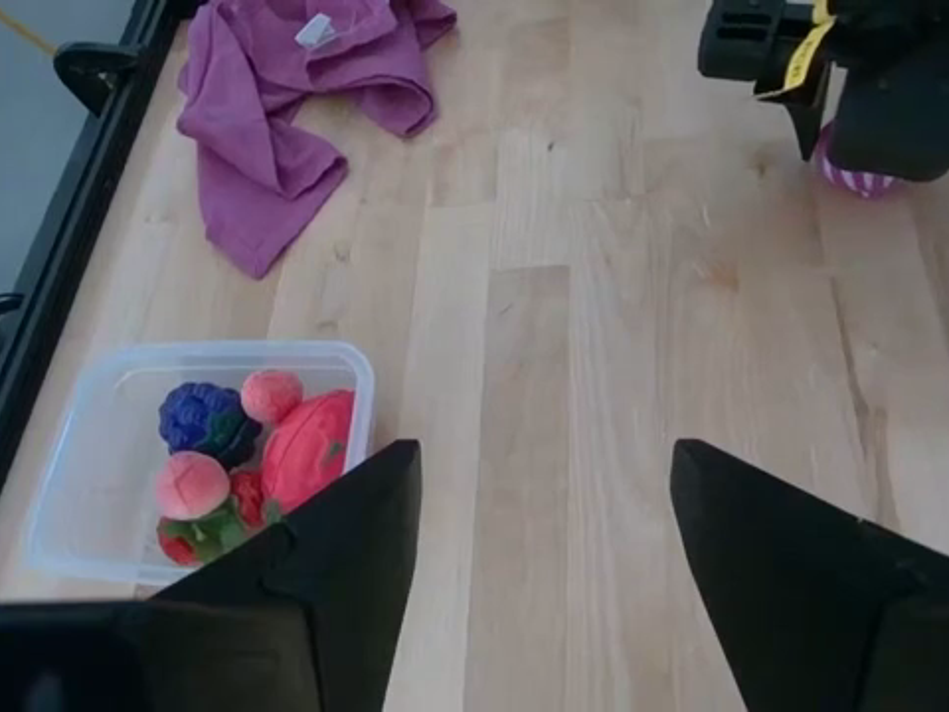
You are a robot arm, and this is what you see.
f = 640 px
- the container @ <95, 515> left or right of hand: left
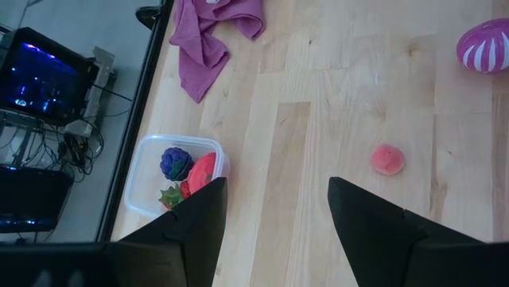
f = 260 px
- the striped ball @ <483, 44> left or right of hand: right
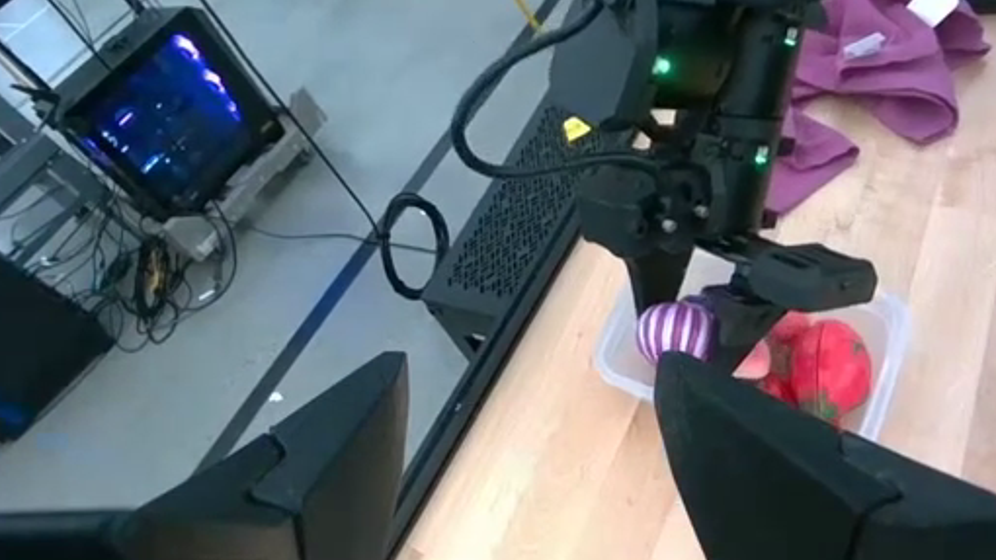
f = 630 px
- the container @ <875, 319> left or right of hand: right
